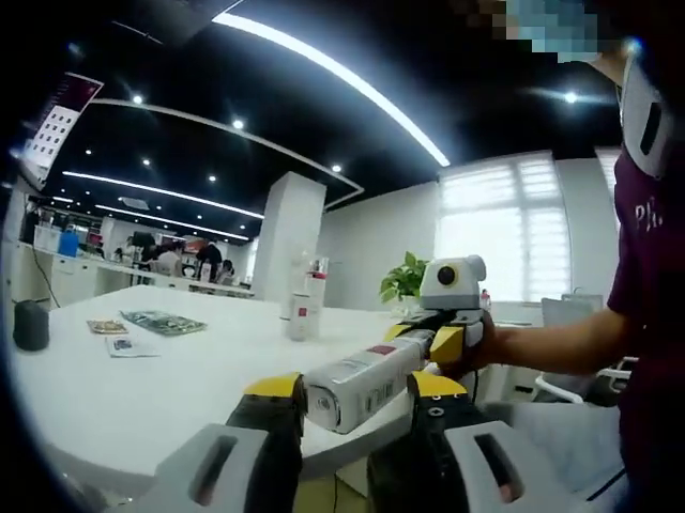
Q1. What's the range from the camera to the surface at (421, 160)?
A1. Around 260.4 cm.

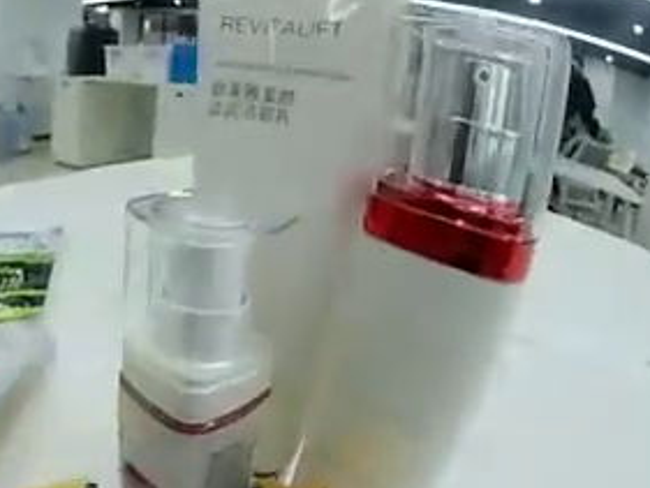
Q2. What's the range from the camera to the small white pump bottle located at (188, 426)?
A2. Around 8.8 cm.

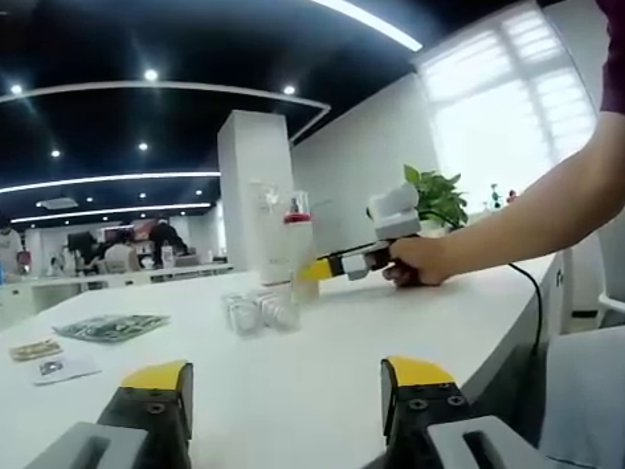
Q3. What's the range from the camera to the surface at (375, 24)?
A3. Around 178.5 cm.

